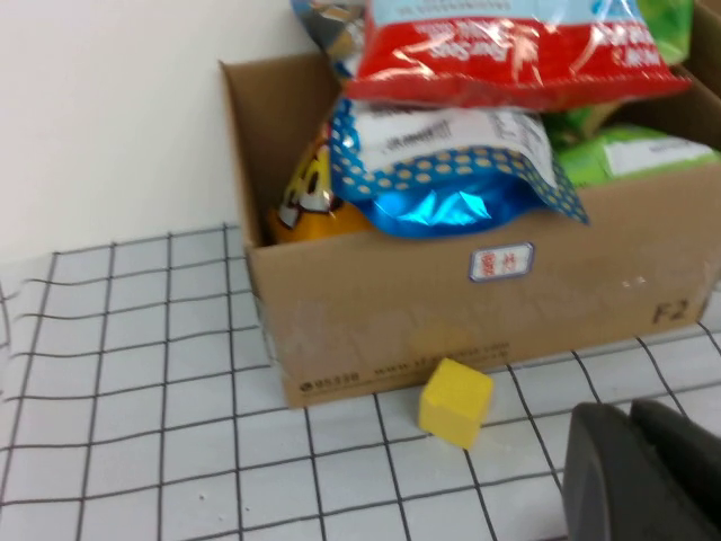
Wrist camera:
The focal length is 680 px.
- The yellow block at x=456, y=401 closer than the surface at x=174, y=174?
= Yes
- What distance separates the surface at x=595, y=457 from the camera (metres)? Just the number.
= 0.095
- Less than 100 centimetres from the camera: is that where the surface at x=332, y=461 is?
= Yes
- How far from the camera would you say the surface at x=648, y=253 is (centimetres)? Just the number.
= 42.5
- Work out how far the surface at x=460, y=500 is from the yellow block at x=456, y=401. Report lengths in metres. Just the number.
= 0.060
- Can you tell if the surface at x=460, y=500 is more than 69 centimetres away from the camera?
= No
